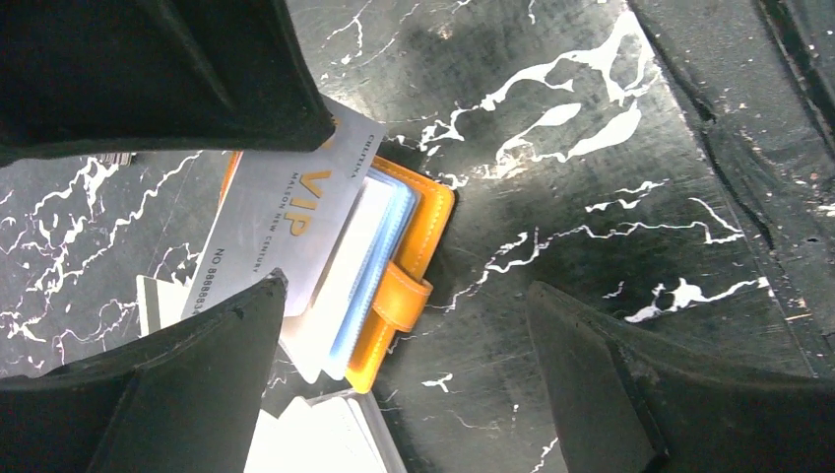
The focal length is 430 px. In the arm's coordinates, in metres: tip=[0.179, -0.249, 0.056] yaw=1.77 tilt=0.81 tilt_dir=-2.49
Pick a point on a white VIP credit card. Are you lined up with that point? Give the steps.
White VIP credit card: at (290, 194)
Spot straight below the gripper: (445, 265)
Gap right in the image ≈ -0.034 m
Gap up in the image ≈ 0.033 m
Image right, in the arm's axes = (cos(yaw), sin(yaw)) = (cos(1.77), sin(1.77)) = (-0.198, 0.980)
Image up, in the arm's axes = (-sin(yaw), cos(yaw)) = (-0.980, -0.198)
Move = gap right * image right + gap up * image up = -0.034 * (-0.198, 0.980) + 0.033 * (-0.980, -0.198) = (-0.026, -0.040) m
New position = tip + move = (0.179, -0.249) + (-0.026, -0.040) = (0.153, -0.289) m
Distance to move = sqrt((-0.026)^2 + (-0.040)^2) = 0.048 m
Lined up (within 0.02 m)? 0.048 >= 0.02, so no
